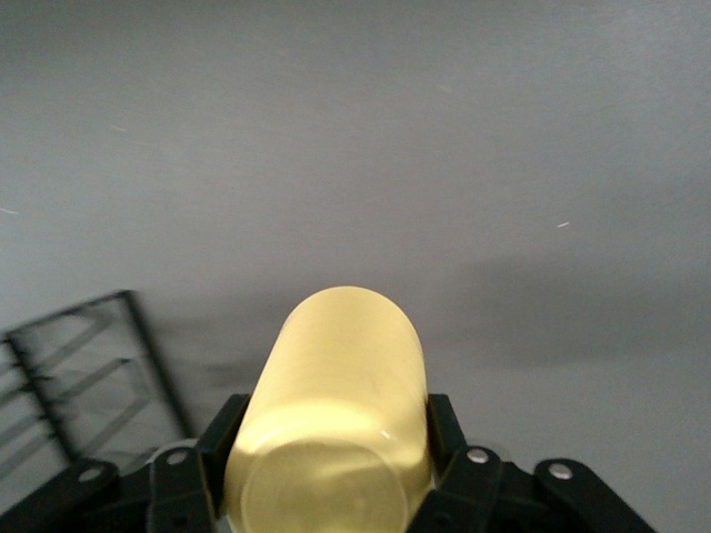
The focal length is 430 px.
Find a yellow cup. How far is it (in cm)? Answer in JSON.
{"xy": [329, 458], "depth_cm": 11.2}
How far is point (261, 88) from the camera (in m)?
0.306
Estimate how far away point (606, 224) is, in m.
0.294
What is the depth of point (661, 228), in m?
0.289
